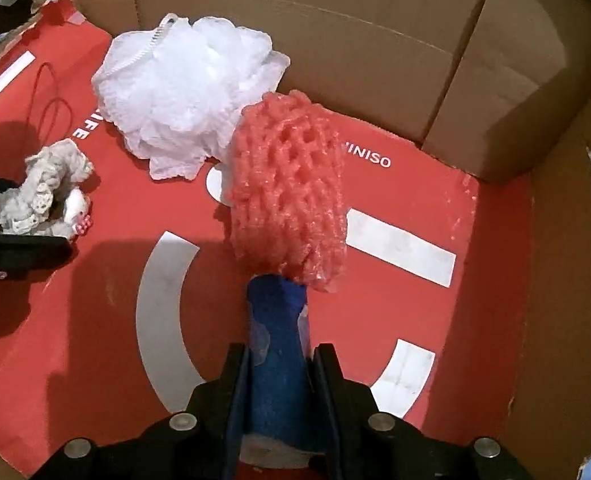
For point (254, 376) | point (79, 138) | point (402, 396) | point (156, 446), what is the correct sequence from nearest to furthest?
point (156, 446)
point (254, 376)
point (402, 396)
point (79, 138)

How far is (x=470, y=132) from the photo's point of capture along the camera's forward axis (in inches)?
6.87

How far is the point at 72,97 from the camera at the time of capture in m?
0.20

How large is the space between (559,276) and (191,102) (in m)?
0.17

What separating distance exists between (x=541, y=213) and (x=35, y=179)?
0.809 feet

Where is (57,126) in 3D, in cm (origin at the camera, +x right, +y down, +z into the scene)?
(-16.3, -8.2, 19.3)

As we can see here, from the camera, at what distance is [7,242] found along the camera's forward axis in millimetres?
103

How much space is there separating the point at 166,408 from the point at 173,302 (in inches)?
1.80

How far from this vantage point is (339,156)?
13.4 cm

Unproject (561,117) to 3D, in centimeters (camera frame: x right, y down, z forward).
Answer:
(13.8, -6.7, 13.5)

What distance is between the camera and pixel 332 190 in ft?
0.41

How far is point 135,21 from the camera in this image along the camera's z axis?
199 mm

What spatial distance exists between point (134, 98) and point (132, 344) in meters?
0.11

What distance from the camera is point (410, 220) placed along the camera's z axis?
17.8 cm

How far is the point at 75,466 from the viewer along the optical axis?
5.0 cm

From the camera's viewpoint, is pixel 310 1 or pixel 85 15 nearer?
pixel 310 1

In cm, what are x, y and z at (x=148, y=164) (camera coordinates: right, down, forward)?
(-8.1, -4.3, 17.9)

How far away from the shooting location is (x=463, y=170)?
0.643ft

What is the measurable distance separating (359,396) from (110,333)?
108 mm

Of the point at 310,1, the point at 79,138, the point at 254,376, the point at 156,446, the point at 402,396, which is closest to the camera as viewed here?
the point at 156,446

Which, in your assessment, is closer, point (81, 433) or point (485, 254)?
point (81, 433)

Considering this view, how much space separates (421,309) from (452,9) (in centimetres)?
14.4

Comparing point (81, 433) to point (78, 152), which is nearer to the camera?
point (81, 433)
